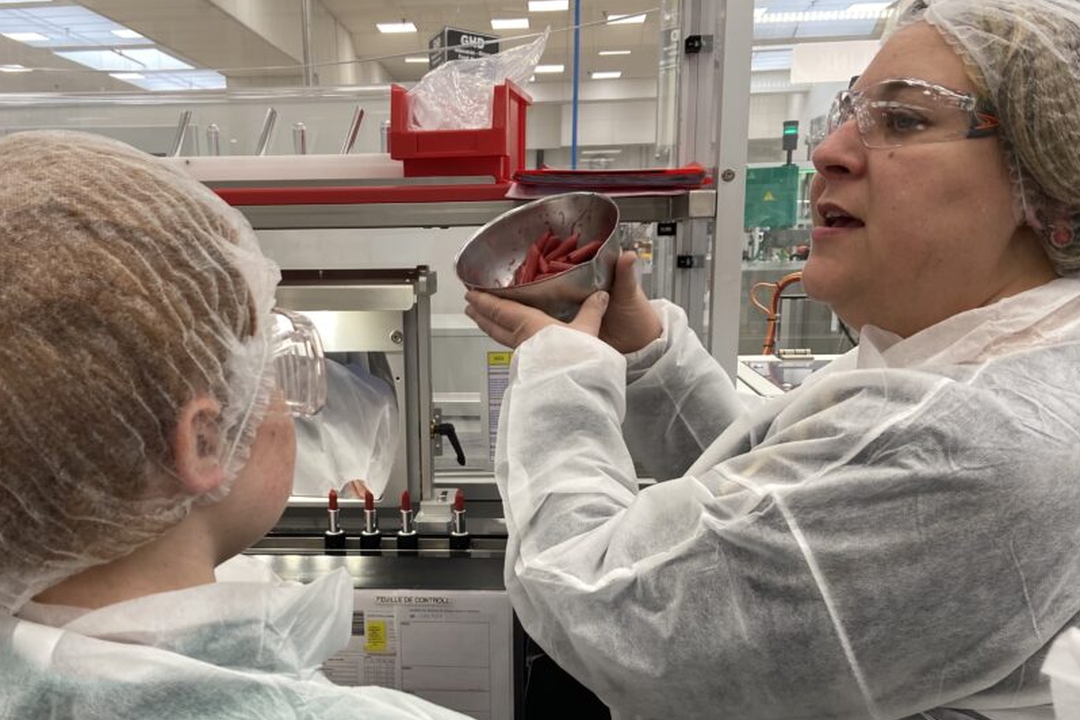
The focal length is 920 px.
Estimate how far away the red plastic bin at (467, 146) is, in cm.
132.1
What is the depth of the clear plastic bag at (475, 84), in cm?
134.9
